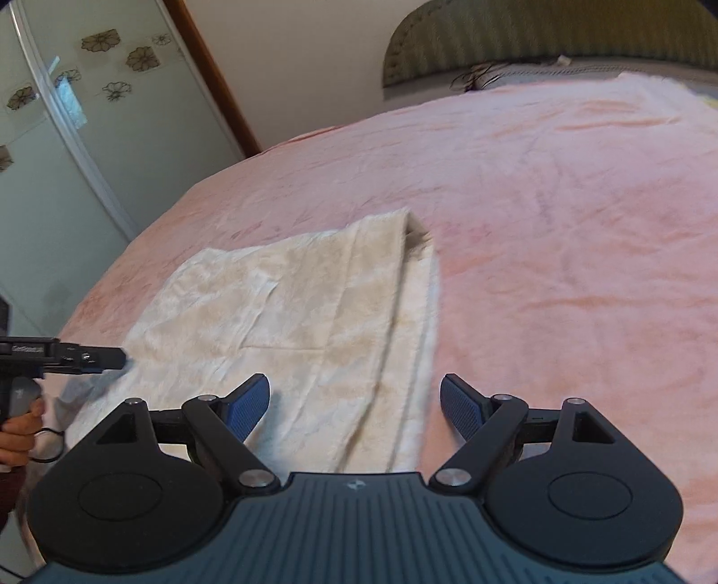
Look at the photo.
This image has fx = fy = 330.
What distance is point [452, 179] from the camera at? Round it. Don't use digits.

thirty centimetres

From where the camera stands, is point [623, 254] or point [265, 29] closer?

point [623, 254]

What depth does the camera see point [504, 284] at? Round it. Don't use digits.

nineteen centimetres

